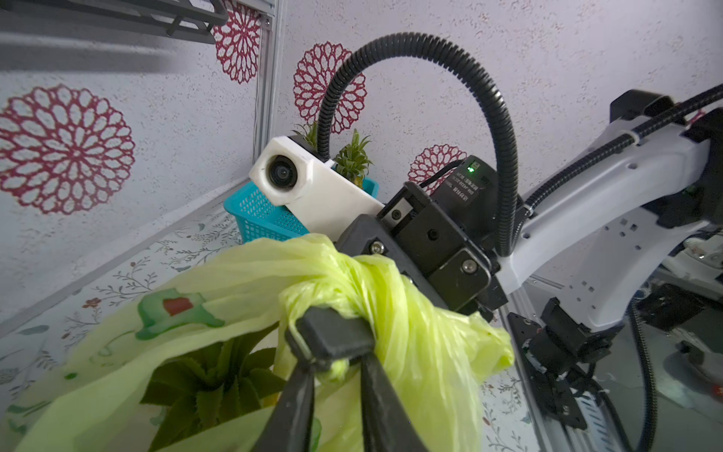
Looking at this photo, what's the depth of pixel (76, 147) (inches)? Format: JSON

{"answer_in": 13.5}

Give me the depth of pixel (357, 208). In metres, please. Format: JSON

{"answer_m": 0.150}

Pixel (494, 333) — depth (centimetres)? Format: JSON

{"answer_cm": 10.4}

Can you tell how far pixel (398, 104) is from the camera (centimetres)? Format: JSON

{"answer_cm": 64.0}

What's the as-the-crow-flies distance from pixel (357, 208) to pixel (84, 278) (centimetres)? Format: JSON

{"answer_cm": 49.2}

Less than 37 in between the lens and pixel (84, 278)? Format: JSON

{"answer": true}

